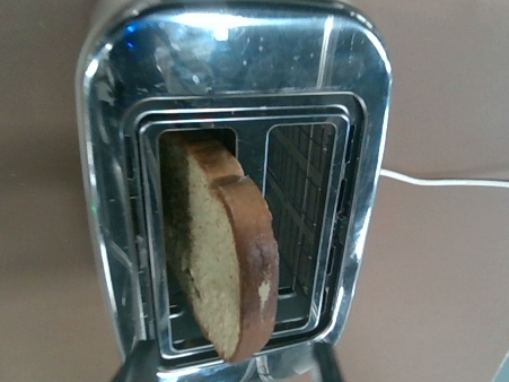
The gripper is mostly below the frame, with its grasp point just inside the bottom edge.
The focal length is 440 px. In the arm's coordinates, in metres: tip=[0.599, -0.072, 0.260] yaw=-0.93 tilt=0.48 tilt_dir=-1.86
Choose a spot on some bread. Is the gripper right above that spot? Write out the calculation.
Bread: at (225, 260)
Where the gripper would land: (207, 275)
Error right in the image ≈ 0.007 m
Error up in the image ≈ 0.016 m
Image right, in the arm's axes = (cos(yaw), sin(yaw)) = (cos(-0.93), sin(-0.93)) = (0.598, -0.802)
Image up, in the arm's axes = (-sin(yaw), cos(yaw)) = (0.802, 0.598)
Move = error right × image right + error up × image up = 0.007 × (0.598, -0.802) + 0.016 × (0.802, 0.598) = (0.017, 0.004) m
Target = tip + move = (0.599, -0.072) + (0.017, 0.004) = (0.616, -0.068) m
Length of the move = √(0.017² + 0.004²) = 0.017 m
Lined up (within 0.02 m)? 0.017 < 0.02, so yes
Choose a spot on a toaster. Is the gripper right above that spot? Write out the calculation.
Toaster: at (230, 57)
Where the gripper would land: (207, 275)
Error right in the image ≈ 0.021 m
Error up in the image ≈ 0.098 m
Image right, in the arm's axes = (cos(yaw), sin(yaw)) = (cos(-0.93), sin(-0.93)) = (0.598, -0.802)
Image up, in the arm's axes = (-sin(yaw), cos(yaw)) = (0.802, 0.598)
Move = error right × image right + error up × image up = 0.021 × (0.598, -0.802) + 0.098 × (0.802, 0.598) = (0.091, 0.042) m
Target = tip + move = (0.599, -0.072) + (0.091, 0.042) = (0.690, -0.030) m
Length of the move = √(0.091² + 0.042²) = 0.100 m
Lined up (within 0.02 m)? 0.100 ≥ 0.02, so no
